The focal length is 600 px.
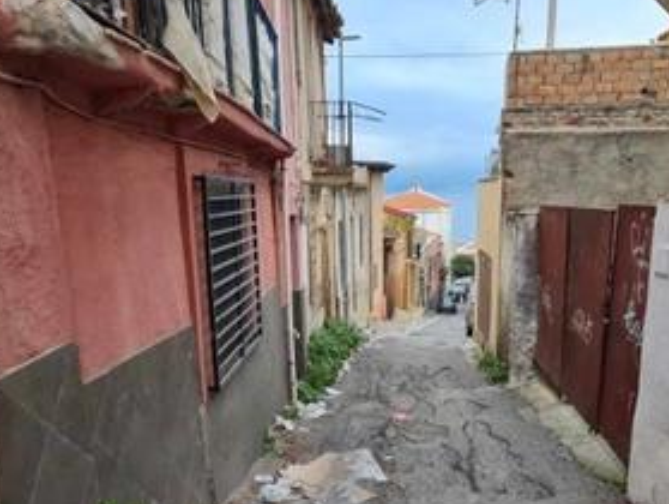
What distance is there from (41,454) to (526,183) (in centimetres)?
853

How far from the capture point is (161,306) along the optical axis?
348 centimetres

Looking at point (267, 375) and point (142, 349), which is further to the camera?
point (267, 375)

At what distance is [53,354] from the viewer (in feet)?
7.35

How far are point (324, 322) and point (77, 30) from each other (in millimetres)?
10109

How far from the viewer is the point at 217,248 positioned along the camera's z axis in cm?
454

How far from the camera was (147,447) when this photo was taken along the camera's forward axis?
10.0 ft

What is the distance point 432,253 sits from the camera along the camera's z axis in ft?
128

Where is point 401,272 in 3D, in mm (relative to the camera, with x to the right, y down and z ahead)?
(3257, 1199, 28582)

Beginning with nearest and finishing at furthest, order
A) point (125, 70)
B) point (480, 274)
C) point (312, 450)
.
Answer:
1. point (125, 70)
2. point (312, 450)
3. point (480, 274)

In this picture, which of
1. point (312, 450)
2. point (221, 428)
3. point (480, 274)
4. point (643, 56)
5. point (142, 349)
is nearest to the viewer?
point (142, 349)

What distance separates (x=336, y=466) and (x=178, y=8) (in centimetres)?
350

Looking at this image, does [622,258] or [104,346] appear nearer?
[104,346]

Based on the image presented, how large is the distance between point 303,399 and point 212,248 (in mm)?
3749

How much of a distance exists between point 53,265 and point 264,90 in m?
5.01

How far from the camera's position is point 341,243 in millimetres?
14900

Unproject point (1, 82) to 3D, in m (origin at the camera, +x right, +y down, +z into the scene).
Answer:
(-1.08, -0.52, 2.15)

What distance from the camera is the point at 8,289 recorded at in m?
2.02

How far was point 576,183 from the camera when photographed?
929cm

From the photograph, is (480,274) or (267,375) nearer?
(267,375)

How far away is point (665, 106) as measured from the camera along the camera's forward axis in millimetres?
9032

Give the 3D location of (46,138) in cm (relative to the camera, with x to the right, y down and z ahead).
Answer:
(-107, -39, 242)

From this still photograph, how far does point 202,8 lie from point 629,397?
4.31 metres
